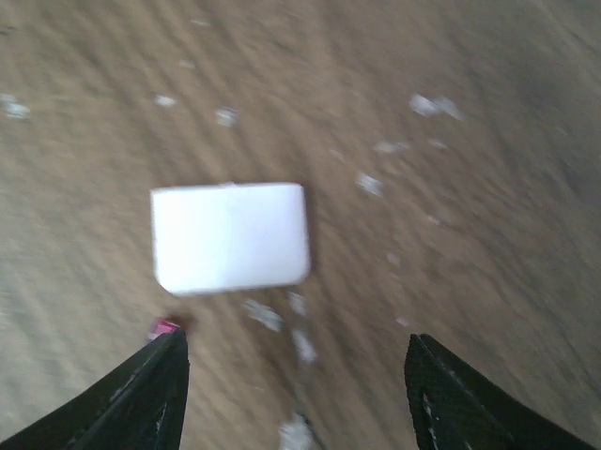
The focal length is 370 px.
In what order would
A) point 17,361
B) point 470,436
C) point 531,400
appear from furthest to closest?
point 531,400 → point 17,361 → point 470,436

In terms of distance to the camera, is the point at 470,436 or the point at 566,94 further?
the point at 566,94

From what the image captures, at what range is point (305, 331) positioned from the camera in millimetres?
141

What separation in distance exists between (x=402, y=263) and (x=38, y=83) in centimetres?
15.5

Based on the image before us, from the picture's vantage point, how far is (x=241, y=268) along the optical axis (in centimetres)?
13.0

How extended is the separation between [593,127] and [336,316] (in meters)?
0.15

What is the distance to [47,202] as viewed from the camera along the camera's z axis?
0.13 meters

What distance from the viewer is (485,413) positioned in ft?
0.18

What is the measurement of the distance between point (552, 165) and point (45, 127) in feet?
0.69

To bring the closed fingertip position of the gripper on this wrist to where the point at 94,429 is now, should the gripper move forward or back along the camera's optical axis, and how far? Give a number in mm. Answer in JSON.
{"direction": "back", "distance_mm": 42}

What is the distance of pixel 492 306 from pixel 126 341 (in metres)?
0.15

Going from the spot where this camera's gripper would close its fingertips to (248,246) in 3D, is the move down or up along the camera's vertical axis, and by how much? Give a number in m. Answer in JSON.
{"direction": "up", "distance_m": 0.027}

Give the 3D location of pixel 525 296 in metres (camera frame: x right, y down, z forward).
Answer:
(0.098, 0.031, 0.157)

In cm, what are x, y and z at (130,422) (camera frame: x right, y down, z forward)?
(-2.9, 3.4, 6.3)

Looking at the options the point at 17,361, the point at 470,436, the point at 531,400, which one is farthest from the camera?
the point at 531,400

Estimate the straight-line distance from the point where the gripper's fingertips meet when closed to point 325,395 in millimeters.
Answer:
55

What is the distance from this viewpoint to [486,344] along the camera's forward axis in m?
0.15

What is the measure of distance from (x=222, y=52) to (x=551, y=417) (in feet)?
0.67

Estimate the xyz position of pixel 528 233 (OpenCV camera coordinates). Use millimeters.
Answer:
(101, 4, 160)

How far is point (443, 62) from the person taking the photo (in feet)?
0.53

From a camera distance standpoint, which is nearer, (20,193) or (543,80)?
(20,193)

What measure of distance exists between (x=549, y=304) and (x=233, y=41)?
0.17 meters

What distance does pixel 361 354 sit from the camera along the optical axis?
14.4 centimetres

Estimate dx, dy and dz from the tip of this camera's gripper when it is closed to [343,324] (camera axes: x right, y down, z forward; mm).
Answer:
(16, 5, 48)

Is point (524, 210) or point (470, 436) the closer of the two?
point (470, 436)

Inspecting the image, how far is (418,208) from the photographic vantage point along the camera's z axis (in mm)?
153

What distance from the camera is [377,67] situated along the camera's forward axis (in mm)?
156
